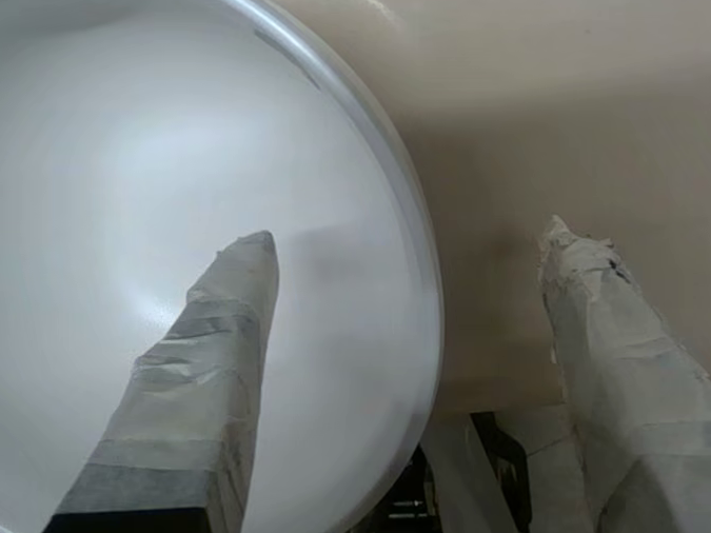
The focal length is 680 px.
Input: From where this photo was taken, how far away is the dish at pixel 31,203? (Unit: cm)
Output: About 13.8 centimetres.
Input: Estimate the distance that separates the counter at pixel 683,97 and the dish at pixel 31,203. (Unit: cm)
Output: About 13.6 centimetres.
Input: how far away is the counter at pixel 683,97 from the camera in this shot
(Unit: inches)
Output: About 5.6 inches.
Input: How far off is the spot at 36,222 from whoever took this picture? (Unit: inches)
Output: About 5.5 inches.
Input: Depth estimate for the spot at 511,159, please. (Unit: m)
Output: About 0.154 metres.
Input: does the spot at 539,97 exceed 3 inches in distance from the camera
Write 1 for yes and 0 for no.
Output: 1
